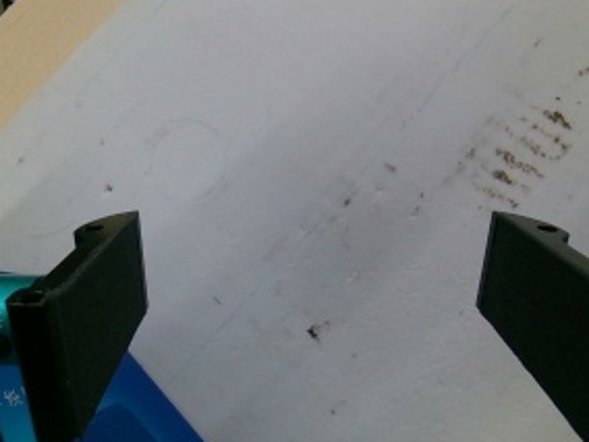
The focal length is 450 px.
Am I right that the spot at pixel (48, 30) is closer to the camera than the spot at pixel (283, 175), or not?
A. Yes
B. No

B

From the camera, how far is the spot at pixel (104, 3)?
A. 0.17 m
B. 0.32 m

B

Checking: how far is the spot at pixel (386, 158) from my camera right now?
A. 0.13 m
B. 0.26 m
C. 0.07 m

B

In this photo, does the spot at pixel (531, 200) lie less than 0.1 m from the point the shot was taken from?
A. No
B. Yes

A

